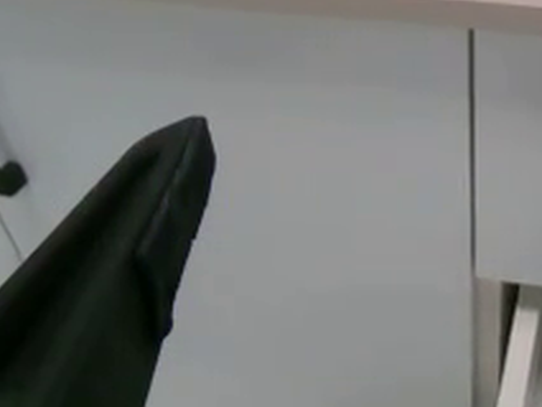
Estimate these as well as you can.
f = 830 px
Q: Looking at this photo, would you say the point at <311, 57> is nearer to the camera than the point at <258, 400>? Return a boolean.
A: True
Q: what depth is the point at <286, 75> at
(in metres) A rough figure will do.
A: Approx. 0.53 meters
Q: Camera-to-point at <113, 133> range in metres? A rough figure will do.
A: Approx. 0.62 meters
